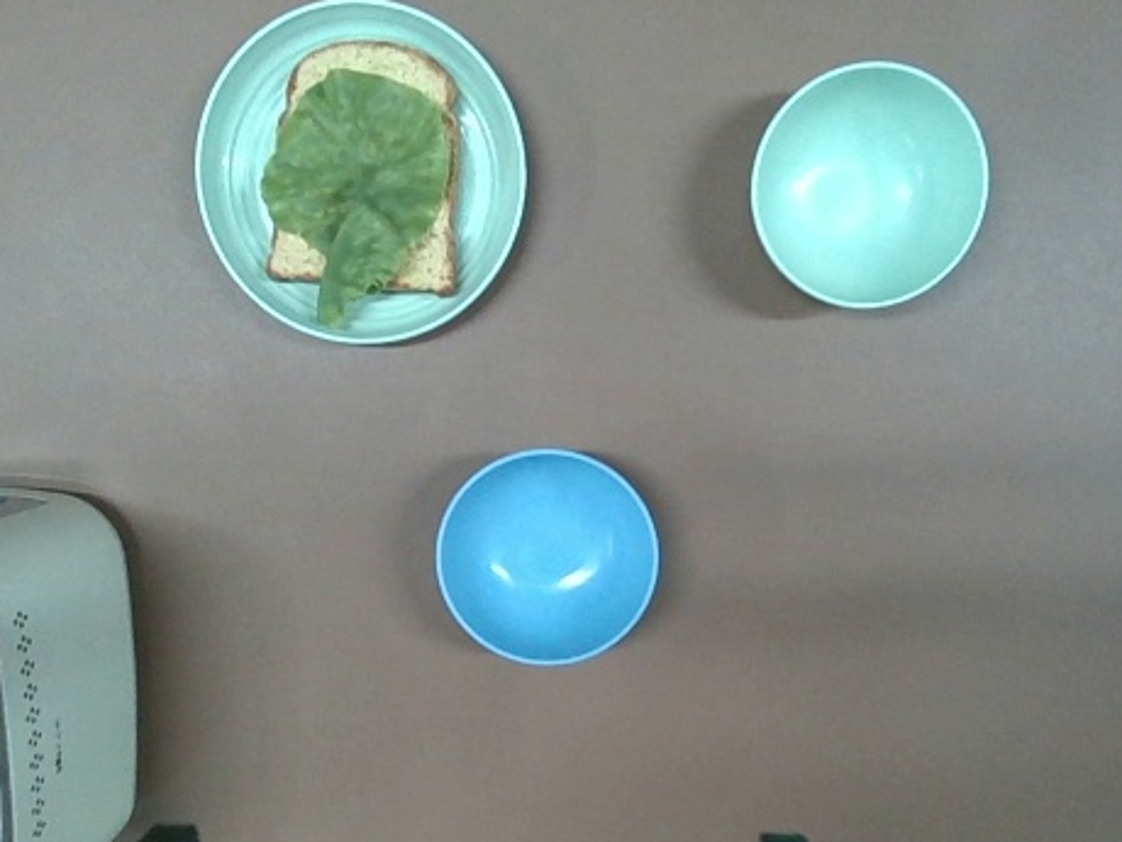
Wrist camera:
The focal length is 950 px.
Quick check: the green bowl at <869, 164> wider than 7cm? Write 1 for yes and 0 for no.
1
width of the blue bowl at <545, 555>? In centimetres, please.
My estimate is 13.7cm.
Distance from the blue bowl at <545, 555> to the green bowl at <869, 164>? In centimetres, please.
Roughly 31.6cm.
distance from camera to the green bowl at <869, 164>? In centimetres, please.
The depth is 57.6cm.
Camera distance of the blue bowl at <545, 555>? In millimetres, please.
It's roughly 627mm from the lens.
